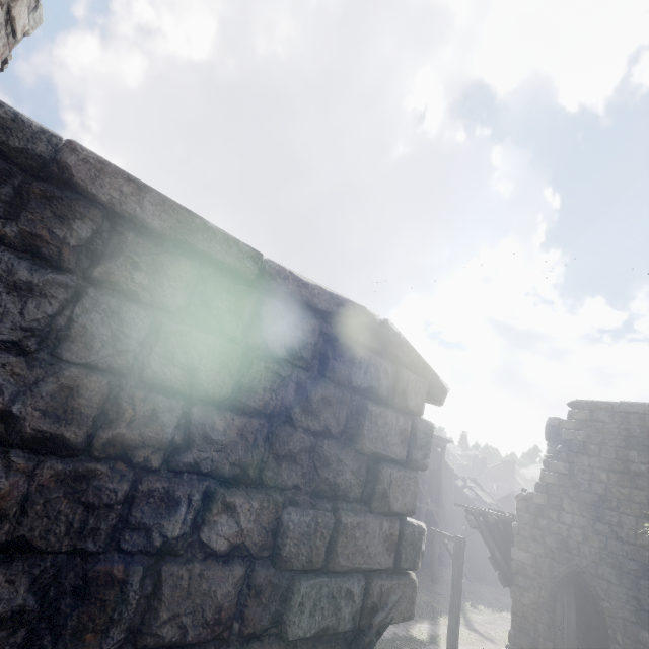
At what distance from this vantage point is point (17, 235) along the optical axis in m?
1.57

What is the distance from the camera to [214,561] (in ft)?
6.25

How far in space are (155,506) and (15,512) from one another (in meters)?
0.58

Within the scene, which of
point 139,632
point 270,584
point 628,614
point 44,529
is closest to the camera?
point 44,529

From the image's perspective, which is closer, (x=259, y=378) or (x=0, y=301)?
(x=0, y=301)

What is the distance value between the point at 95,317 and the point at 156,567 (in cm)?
137

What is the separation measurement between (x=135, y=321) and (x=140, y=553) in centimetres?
122

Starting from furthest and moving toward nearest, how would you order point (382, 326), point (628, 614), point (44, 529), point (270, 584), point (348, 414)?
point (628, 614) → point (382, 326) → point (348, 414) → point (270, 584) → point (44, 529)

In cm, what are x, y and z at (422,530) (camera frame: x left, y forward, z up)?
(-88, 293, -187)

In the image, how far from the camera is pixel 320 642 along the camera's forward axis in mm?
2246

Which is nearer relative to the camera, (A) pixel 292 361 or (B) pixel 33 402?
(B) pixel 33 402

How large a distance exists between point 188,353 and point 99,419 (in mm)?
544

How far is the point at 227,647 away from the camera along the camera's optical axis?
189 cm

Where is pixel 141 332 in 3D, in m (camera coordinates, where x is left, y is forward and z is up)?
(1.04, 1.83, -0.04)

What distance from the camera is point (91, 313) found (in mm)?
1706

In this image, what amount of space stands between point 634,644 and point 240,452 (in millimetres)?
14735

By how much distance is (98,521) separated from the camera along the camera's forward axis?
5.28 ft

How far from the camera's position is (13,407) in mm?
1482

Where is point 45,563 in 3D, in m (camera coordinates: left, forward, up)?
(1.27, 1.48, -1.09)

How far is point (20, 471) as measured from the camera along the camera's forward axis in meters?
1.47

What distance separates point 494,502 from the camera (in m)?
34.9

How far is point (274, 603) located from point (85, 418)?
5.42ft
